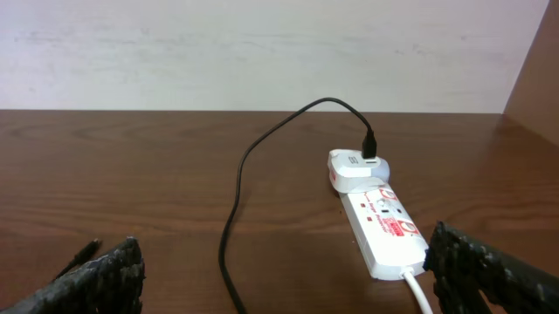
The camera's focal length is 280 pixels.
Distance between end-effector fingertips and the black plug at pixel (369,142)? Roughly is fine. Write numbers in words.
twenty-seven centimetres
